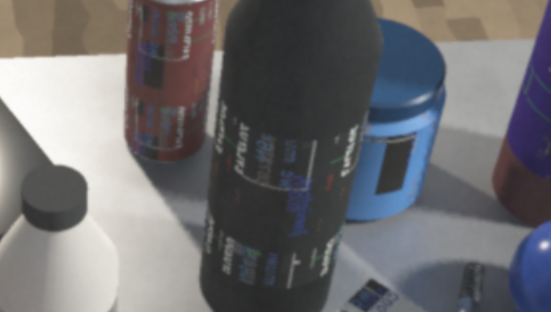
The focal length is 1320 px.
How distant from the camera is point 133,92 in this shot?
80.1cm

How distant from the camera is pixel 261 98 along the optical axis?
2.067ft

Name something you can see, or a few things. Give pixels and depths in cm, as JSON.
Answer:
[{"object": "bolt", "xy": [470, 303], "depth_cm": 75.8}]

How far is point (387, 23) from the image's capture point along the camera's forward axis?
804mm

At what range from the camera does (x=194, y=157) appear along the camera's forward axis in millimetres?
842

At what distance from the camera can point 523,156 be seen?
0.81 m

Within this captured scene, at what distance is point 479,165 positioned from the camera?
0.86 metres

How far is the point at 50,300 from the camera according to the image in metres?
0.59

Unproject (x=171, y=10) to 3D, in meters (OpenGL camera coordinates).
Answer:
(-0.058, 0.082, -0.746)

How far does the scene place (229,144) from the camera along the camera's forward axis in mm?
666
